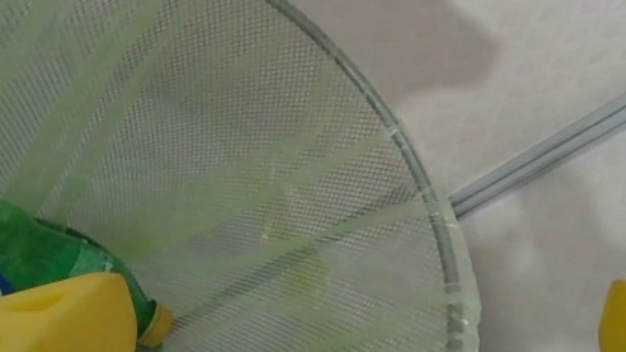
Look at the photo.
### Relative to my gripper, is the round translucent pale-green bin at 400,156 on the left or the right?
Right.

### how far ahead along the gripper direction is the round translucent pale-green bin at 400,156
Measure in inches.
9 inches.

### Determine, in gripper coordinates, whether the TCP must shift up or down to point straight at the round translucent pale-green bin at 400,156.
Down.

